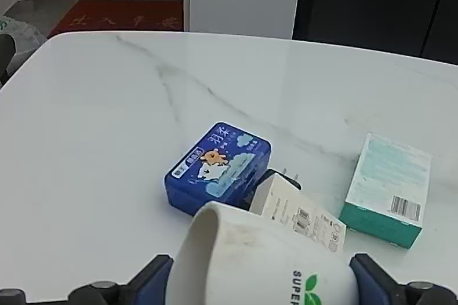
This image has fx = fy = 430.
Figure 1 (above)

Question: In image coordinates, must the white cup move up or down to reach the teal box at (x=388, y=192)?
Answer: up

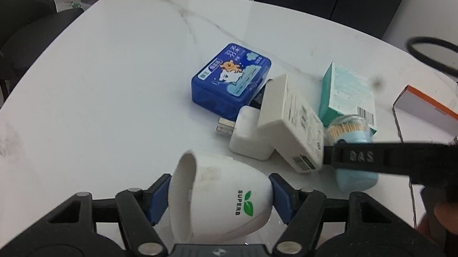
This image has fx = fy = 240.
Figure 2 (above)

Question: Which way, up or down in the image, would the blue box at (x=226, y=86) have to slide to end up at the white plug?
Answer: down

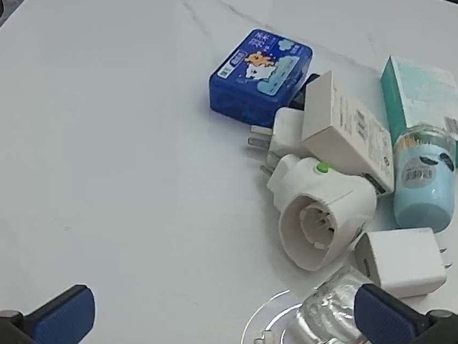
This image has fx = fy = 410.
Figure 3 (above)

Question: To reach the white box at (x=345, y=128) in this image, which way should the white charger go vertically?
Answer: up

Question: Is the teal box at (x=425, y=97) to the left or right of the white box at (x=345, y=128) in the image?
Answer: right

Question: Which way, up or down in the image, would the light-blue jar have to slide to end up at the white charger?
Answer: down

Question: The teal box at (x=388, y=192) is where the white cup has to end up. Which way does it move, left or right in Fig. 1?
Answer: right

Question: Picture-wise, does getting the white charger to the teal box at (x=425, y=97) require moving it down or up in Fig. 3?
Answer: up

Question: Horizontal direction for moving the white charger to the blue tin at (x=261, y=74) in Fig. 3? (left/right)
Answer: left

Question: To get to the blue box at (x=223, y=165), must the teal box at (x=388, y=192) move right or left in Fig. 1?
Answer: left

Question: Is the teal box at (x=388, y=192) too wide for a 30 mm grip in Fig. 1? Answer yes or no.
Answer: yes

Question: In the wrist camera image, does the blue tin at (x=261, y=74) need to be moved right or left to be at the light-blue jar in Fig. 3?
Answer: right

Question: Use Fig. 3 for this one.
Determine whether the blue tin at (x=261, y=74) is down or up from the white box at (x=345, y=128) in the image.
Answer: up

